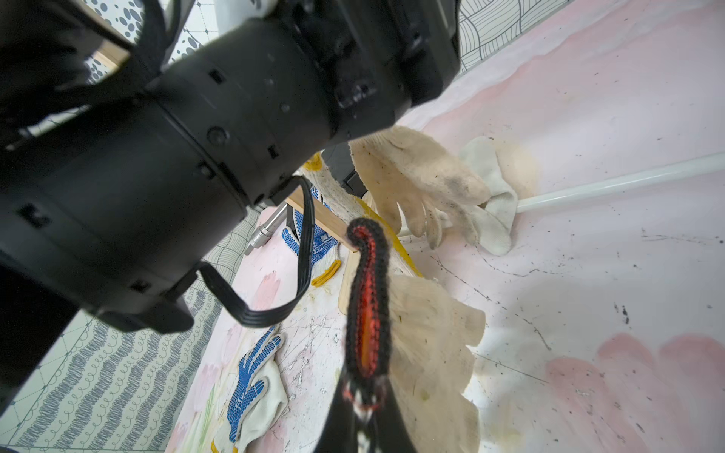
* **pixel (155, 396) distance from viewpoint:** 63.7 centimeters
* **dist pixel (637, 337) to pixel (155, 396):** 91.1 centimeters
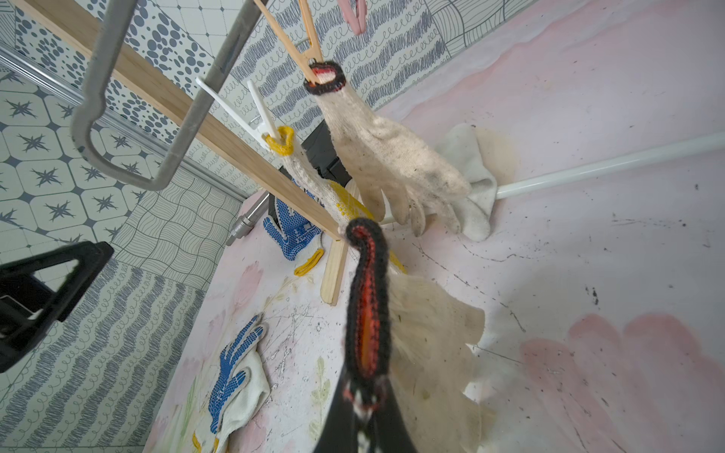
* **pixel (208, 351) distance from viewpoint:** 58.3 centimeters
* **dist pixel (131, 148) to pixel (601, 310):** 105.6 centimeters
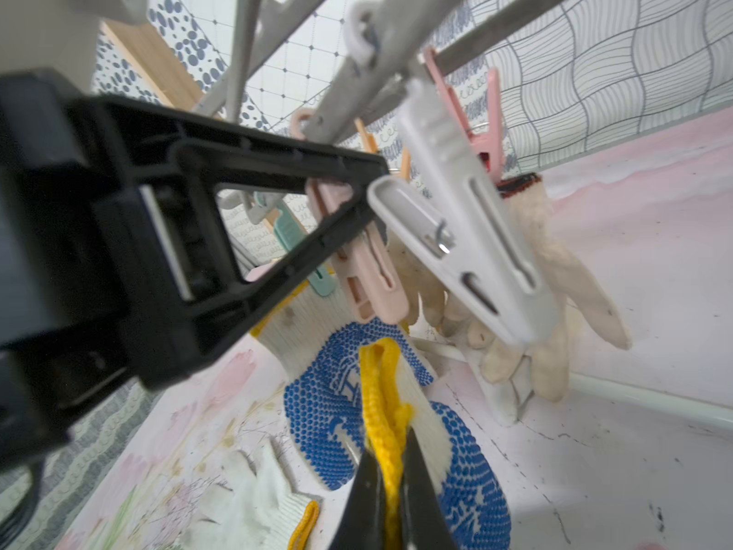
* **pixel (191, 186) distance from viewpoint:** 8.6 centimeters
* **dist pixel (253, 515) to pixel (117, 199):** 41.1 centimeters
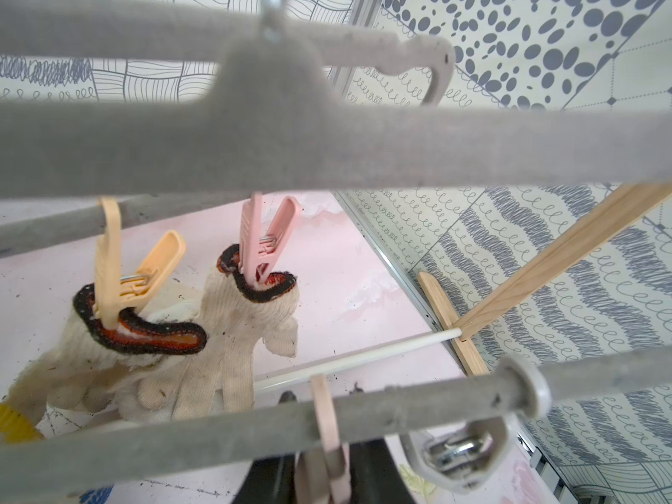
* **pixel (491, 391) distance from viewpoint:** 7.4 centimeters
* **dist pixel (586, 300) to pixel (363, 16):** 51.1 centimeters
